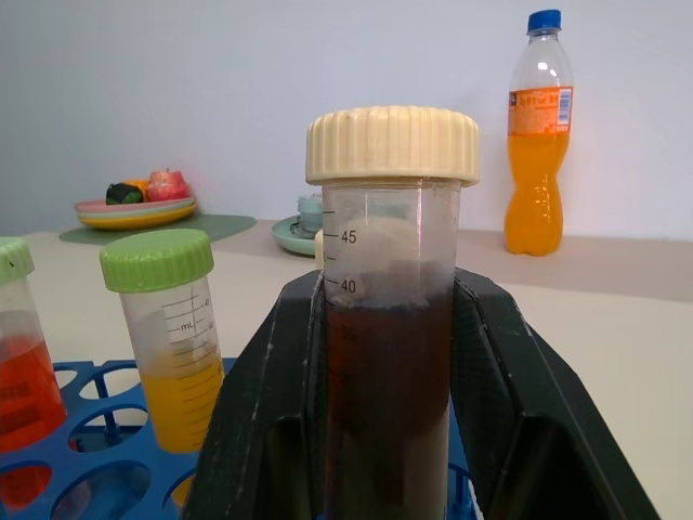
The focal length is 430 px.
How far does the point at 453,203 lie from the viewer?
0.268 ft

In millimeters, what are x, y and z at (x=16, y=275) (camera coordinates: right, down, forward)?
(-113, 6, 147)

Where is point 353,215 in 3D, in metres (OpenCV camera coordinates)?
(0.002, -0.008, 0.078)

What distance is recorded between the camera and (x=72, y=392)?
18.5 centimetres

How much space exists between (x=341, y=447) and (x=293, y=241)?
439 mm

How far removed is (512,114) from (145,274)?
0.43m

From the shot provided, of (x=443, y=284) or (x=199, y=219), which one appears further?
(x=199, y=219)

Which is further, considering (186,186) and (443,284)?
(186,186)

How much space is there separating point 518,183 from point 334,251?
1.454 ft

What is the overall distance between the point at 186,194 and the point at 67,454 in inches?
27.27

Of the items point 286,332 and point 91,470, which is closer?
point 286,332

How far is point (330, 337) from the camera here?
8.5 centimetres

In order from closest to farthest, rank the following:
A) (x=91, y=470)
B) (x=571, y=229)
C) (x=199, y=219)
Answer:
(x=91, y=470) < (x=571, y=229) < (x=199, y=219)

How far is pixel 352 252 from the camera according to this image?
0.08 m

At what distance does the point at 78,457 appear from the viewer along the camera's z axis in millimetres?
150

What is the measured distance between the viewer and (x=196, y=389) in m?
0.15

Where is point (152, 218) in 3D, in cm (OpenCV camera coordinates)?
(-31.4, -6.7, 70.9)

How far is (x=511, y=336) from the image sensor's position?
6.8 centimetres

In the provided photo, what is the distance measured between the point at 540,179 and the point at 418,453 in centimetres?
44.2

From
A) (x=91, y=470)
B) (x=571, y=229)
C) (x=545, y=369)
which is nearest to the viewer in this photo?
(x=545, y=369)

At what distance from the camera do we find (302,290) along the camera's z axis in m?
0.09

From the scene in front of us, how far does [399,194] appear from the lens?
0.08 metres
